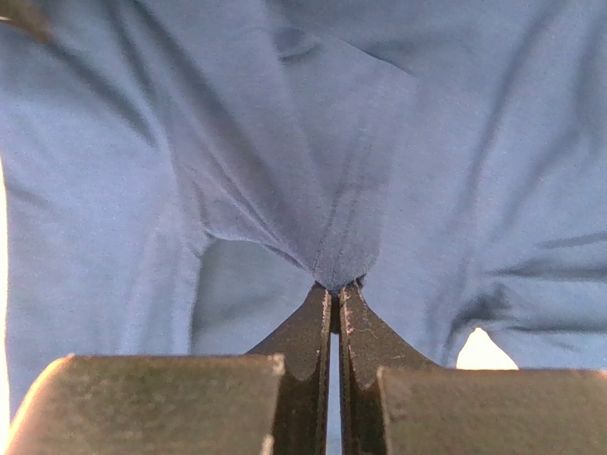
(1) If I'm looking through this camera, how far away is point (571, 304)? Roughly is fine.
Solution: 23 cm
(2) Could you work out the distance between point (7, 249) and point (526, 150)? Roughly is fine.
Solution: 32 cm
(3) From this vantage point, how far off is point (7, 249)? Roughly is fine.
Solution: 27 cm
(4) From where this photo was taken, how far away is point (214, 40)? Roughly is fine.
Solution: 22 cm
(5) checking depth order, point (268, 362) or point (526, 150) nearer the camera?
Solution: point (268, 362)
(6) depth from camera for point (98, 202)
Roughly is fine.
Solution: 25 cm
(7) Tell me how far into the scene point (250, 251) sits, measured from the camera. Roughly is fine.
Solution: 25 cm
